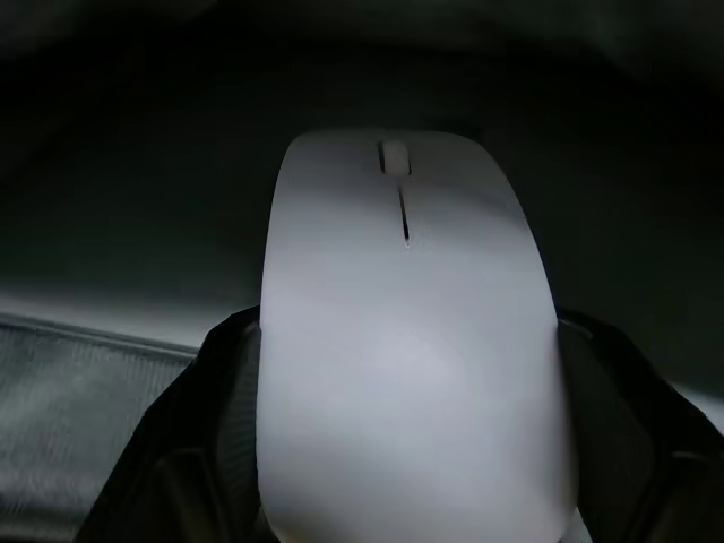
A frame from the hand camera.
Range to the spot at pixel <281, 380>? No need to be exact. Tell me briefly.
I'd estimate 77 mm.
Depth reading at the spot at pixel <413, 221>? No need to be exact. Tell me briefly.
I'd estimate 95 mm.
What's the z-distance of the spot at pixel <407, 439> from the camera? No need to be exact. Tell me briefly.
Roughly 74 mm.
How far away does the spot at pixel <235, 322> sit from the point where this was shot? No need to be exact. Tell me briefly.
Depth: 83 mm.
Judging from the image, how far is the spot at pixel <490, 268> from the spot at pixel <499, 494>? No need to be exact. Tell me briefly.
Around 41 mm, point to point.
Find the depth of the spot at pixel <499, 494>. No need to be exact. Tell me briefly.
Somewhere near 73 mm.
